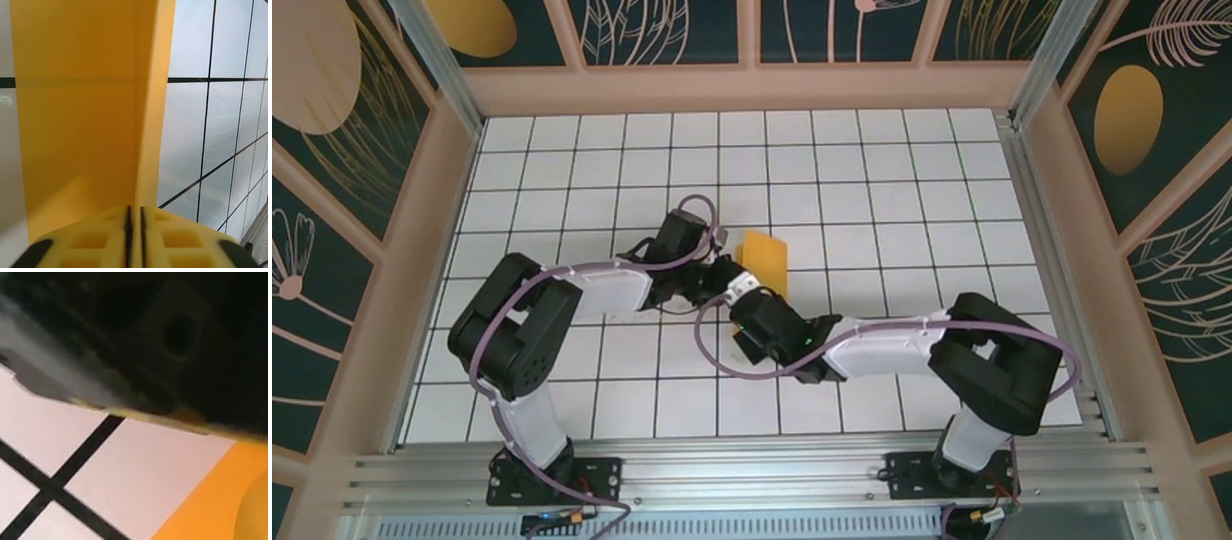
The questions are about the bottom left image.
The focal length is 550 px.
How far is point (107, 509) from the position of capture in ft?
0.447

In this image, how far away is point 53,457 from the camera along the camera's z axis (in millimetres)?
142

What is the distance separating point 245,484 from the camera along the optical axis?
13.8 cm

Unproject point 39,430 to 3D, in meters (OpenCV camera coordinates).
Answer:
(-0.023, 0.007, 0.145)

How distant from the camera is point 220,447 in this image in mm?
142

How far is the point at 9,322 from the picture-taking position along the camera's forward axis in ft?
0.130

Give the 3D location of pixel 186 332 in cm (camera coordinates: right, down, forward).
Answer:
(0.4, -0.5, 4.2)

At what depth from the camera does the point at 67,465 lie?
141 mm

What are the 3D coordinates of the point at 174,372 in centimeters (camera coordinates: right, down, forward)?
(0.3, -0.2, 4.2)

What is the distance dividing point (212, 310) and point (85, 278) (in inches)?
0.44

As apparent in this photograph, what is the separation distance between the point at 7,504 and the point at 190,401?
0.103 metres

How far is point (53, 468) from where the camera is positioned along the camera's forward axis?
141mm

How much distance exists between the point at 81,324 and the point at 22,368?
1.4 cm

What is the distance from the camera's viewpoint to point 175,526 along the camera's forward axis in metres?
0.134

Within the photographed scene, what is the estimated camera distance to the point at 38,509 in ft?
0.448
